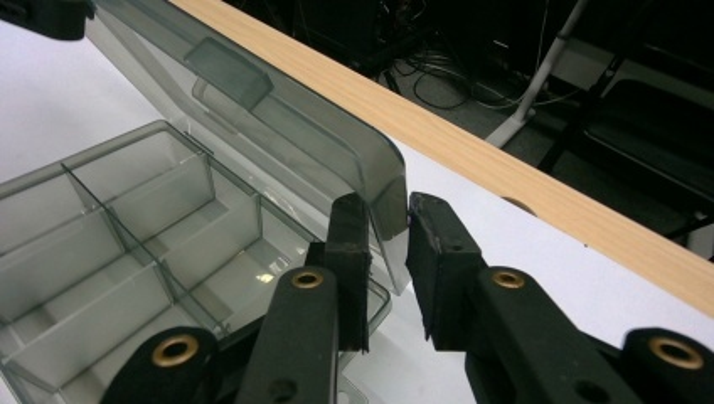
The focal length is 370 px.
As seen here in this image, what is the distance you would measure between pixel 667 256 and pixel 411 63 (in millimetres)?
1657

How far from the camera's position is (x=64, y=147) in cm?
27.3

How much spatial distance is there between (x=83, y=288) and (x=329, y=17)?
154.2 cm

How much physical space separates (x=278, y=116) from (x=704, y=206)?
1.01 m

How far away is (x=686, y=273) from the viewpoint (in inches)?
12.06

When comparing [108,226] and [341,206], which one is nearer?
[341,206]

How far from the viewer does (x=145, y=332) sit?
19.2 centimetres

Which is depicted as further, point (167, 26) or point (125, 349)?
point (125, 349)

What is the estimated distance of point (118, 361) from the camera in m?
0.18

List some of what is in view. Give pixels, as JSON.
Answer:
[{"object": "tray", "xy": [127, 228]}]

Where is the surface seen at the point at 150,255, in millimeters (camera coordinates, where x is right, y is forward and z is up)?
(-101, 179, -26)

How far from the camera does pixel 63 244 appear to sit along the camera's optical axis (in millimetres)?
185

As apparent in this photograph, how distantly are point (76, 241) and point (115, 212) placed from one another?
0.02 metres

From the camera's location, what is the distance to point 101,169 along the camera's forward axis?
0.751 ft

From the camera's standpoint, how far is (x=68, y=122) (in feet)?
0.96

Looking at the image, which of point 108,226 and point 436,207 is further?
point 108,226

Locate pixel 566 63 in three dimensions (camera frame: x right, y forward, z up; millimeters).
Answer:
(778, 1336, 514)

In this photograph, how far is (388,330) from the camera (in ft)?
0.70
